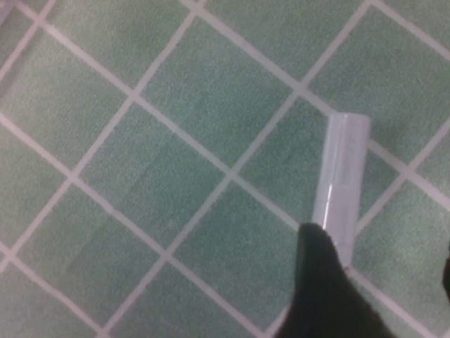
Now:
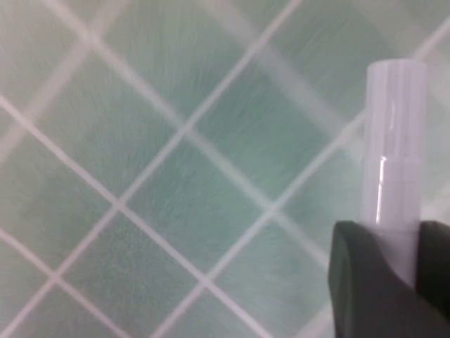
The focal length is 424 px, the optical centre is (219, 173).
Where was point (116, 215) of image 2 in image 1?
[163, 266]
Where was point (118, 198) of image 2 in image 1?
[165, 248]
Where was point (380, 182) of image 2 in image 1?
moved
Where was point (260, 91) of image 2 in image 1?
[311, 130]
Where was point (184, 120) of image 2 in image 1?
[230, 165]
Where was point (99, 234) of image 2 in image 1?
[147, 286]
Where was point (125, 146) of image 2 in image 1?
[171, 194]
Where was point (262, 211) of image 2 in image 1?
hidden
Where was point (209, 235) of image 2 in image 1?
[262, 286]
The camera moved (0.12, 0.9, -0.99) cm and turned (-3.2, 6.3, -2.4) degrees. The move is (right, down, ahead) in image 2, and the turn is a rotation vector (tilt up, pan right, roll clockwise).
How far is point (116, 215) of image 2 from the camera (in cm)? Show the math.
Match in image 1: (163, 266)
Lens distortion: small
Corrected for the turn = (163, 266) rotated by (3.2, -6.3, 2.4) degrees = (112, 240)
Disparity in y = 240 - 215 = 25 px
Pixels from centre = 240 - 173 = 67 px
Depth = (focal length · move down - pixels from centre · move ahead) / disparity = (424 · 0.9 - 67 · (-0.99)) / 25 = (381.6 - (-66.33)) / 25 = 447.93 / 25 = 17.9 cm
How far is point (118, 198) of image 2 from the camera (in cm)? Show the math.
Match in image 1: (165, 248)
Lens distortion: small
Corrected for the turn = (165, 248) rotated by (3.2, -6.3, 2.4) degrees = (115, 222)
Disparity in y = 222 - 198 = 24 px
Pixels from centre = 222 - 173 = 49 px
Depth = (focal length · move down - pixels from centre · move ahead) / disparity = (424 · 0.9 - 49 · (-0.99)) / 24 = (381.6 - (-48.51)) / 24 = 430.11 / 24 = 17.9 cm
